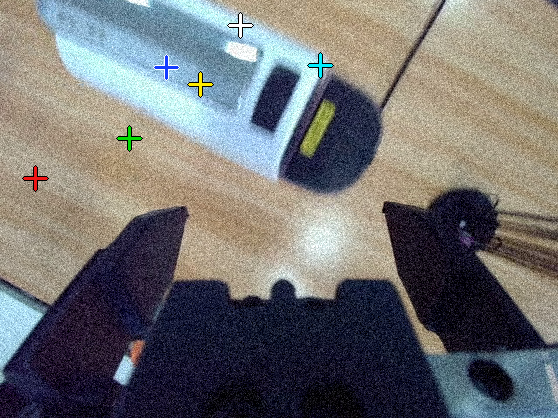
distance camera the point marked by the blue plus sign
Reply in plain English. Seen from the camera, the point marked by the blue plus sign lies at a depth of 7.0 inches.
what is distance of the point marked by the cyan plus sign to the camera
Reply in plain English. The range from the camera to the point marked by the cyan plus sign is 7.3 inches.
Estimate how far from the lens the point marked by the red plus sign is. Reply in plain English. The camera is separated from the point marked by the red plus sign by 16.2 inches.
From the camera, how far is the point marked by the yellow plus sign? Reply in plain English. The z-distance from the camera to the point marked by the yellow plus sign is 7.1 inches.
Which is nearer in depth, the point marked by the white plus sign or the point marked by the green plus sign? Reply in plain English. The nearer to the camera, of the point marked by the white plus sign and the point marked by the green plus sign, is the point marked by the white plus sign.
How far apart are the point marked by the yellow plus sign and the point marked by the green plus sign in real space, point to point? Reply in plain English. The distance of the point marked by the yellow plus sign from the point marked by the green plus sign is about 11.3 inches.
